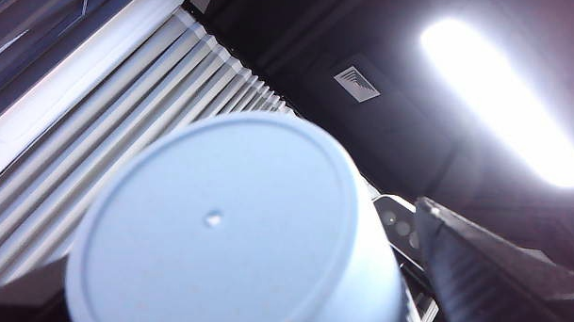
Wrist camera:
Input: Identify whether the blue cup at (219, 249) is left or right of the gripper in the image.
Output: From what I can see, left.
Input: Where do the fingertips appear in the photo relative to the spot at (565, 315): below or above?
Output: In the photo, the fingertips are above the spot at (565, 315).
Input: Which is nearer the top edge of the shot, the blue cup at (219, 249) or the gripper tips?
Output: The gripper tips are closer to the top edge than the blue cup at (219, 249).
